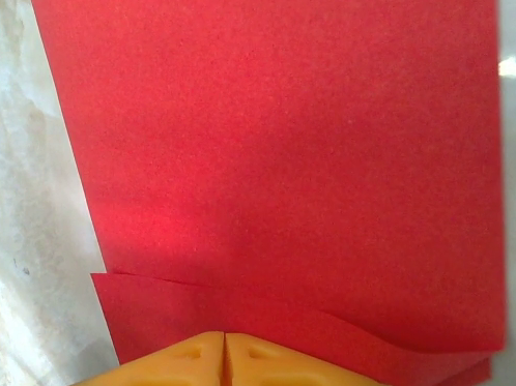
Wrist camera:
To face the red paper sheet at x=281, y=109 head-on, the hand should translate 1 centimeter to the right and 6 centimeters up.
The red paper sheet at x=281, y=109 appears at a camera distance of 7 centimeters.
